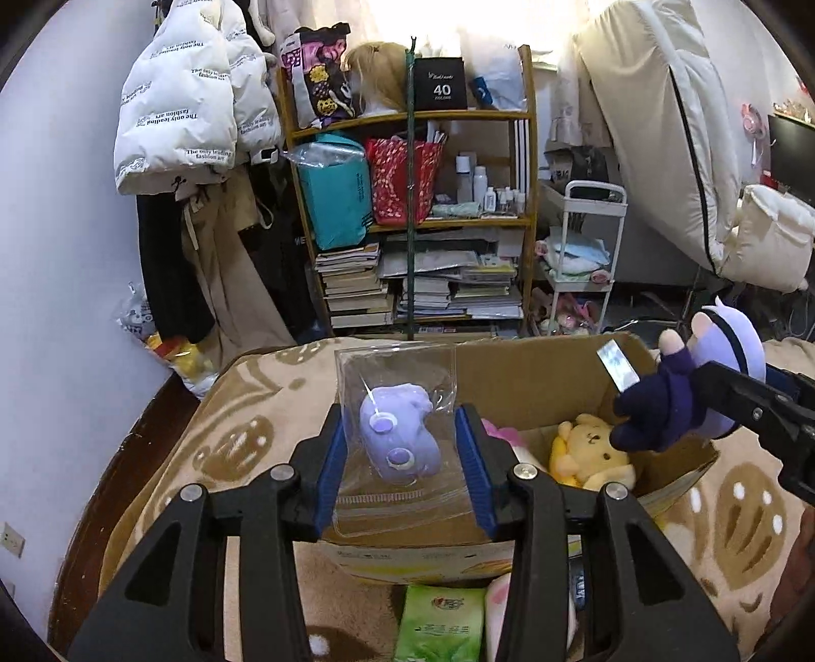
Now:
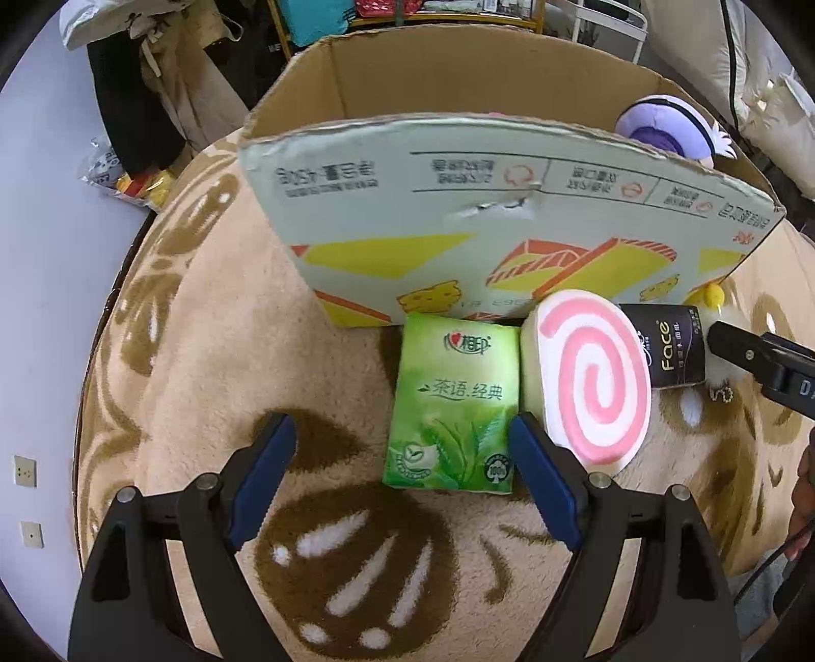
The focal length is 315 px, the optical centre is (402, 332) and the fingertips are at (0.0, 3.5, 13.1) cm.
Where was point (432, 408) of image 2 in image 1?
[422, 639]
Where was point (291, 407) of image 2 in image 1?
[326, 626]
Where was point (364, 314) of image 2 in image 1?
[381, 582]
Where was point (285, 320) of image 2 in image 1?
[322, 571]
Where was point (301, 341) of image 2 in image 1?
[334, 586]
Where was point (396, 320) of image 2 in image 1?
[402, 583]
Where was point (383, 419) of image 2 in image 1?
[391, 639]
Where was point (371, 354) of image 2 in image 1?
[384, 601]
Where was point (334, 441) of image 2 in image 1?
[357, 650]
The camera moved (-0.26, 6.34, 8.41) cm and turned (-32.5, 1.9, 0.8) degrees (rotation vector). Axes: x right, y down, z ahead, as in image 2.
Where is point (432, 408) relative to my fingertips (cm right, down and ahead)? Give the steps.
Match in image 1: (422, 639)
Lens distortion: too large to triangulate
Depth by eye ≈ 11.8 cm
Right of the camera ≈ 1.1 cm
Down from the camera ≈ 3.0 cm
Offset = (right, down, depth) − fingertips = (1.1, 3.0, 11.8) − (0.0, 3.5, 13.1) = (1.1, -0.5, -1.3) cm
Between the fingers? yes
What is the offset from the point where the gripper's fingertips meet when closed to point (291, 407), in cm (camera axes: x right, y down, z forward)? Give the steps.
Match in image 1: (326, 626)
Lens distortion: too large to triangulate
Depth by eye ≈ 14.9 cm
Right of the camera ≈ -5.7 cm
Down from the camera ≈ 3.8 cm
Offset = (right, down, depth) − fingertips = (-5.7, 3.8, 14.9) − (0.0, 3.5, 13.1) = (-5.7, 0.3, 1.8) cm
Between the fingers? no
